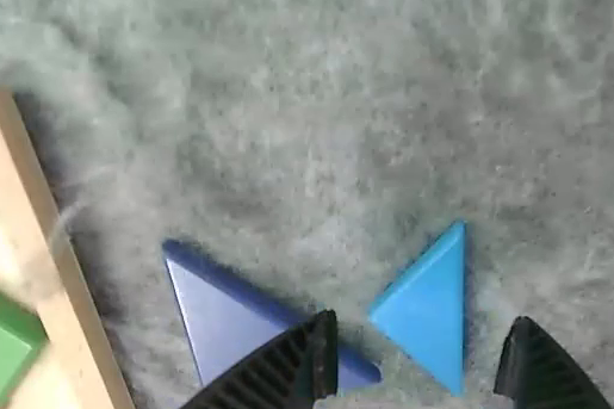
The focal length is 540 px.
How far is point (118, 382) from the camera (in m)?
0.154
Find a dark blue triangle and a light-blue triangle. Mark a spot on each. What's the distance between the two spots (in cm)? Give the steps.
Dark blue triangle: at (230, 318), depth ~ 14.2 cm
Light-blue triangle: at (419, 310), depth ~ 14.0 cm
Gap across the image ~ 4.9 cm
Depth gap = 14.2 - 14.0 = 0.2 cm
Straight-line distance = sqrt(gap across the image**2 + depth gap**2) = sqrt(4.9**2 + 0.2**2) = 4.9 cm
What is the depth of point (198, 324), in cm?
14.3
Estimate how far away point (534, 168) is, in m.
0.132
